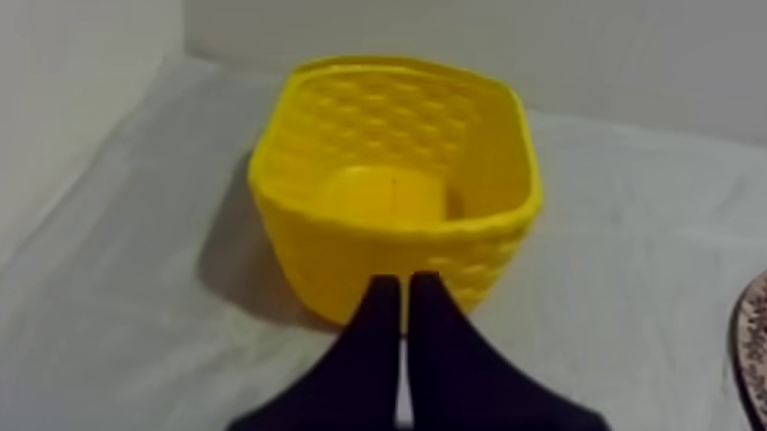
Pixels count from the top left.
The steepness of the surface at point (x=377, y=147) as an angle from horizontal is 79 deg.
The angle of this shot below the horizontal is 39 deg.
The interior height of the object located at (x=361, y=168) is 11.3 cm.
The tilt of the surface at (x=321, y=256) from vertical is 8 deg.
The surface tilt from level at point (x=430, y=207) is 0 deg.
